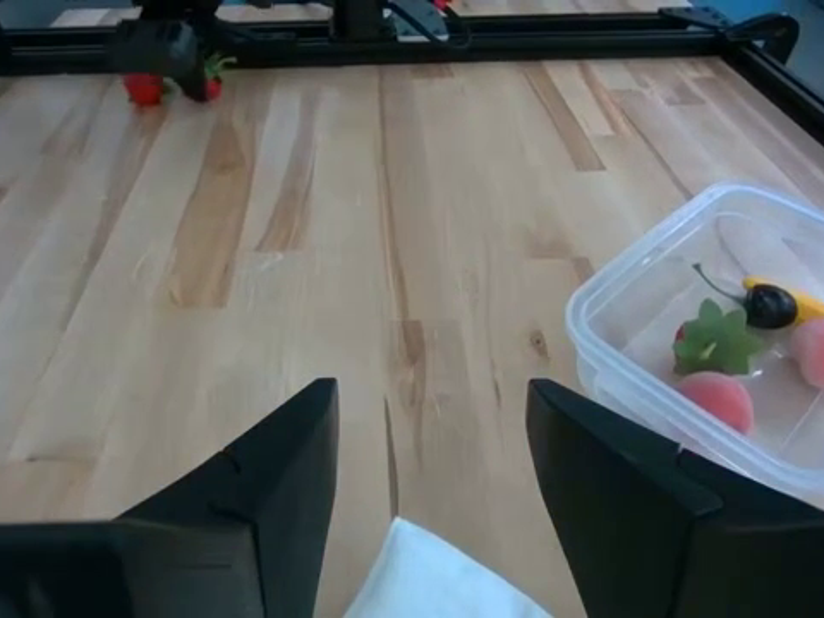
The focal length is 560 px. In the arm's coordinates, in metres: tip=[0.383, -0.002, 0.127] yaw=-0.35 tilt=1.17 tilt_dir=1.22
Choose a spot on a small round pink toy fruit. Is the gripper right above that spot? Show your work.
Small round pink toy fruit: at (711, 388)
Going straight down, the gripper lands at: (430, 591)
Offset right in the image ~ 0.130 m
Offset up in the image ~ 0.086 m
Image right, in the arm's axes = (cos(yaw), sin(yaw)) = (cos(-0.35), sin(-0.35)) = (0.939, -0.343)
Image up, in the arm's axes = (-sin(yaw), cos(yaw)) = (0.343, 0.939)
Move = offset right * image right + offset up * image up = 0.130 * (0.939, -0.343) + 0.086 * (0.343, 0.939) = (0.152, 0.036) m
Target = tip + move = (0.383, -0.002) + (0.152, 0.036) = (0.535, 0.034) m
Distance to move = sqrt(0.152**2 + 0.036**2) = 0.156 m
Lined up (within 0.02 m)? 0.156 >= 0.02, so no
